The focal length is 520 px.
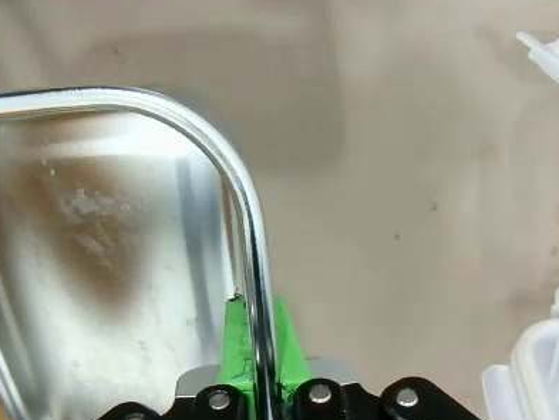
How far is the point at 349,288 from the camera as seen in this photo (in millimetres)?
298

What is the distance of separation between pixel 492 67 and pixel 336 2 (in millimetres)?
90

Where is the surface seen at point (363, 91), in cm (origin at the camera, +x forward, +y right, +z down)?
(26.5, 4.4, -6.2)

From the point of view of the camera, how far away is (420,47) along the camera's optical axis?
25.6cm

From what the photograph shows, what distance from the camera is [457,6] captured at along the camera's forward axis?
0.812 feet

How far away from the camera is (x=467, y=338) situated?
302 mm

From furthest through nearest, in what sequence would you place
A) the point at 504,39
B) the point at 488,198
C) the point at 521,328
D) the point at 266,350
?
the point at 521,328, the point at 488,198, the point at 504,39, the point at 266,350

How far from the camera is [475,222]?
28.1 cm

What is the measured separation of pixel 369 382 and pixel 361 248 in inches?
3.62

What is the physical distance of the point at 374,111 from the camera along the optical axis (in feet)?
0.878

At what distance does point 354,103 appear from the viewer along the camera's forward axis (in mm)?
268

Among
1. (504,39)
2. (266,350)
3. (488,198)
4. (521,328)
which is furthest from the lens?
(521,328)

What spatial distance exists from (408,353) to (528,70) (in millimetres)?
183

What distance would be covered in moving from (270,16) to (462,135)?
0.395 feet

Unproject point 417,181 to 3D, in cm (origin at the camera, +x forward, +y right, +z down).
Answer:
(27.7, 7.5, -1.6)

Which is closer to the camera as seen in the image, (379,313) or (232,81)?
(232,81)

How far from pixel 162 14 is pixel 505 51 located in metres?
0.185

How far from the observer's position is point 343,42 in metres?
0.259

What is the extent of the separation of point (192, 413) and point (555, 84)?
0.256m

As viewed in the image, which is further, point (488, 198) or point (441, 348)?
point (441, 348)

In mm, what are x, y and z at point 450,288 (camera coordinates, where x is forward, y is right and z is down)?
(293, 101, 46)

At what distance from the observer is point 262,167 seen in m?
0.281

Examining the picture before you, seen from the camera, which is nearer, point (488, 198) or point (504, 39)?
point (504, 39)
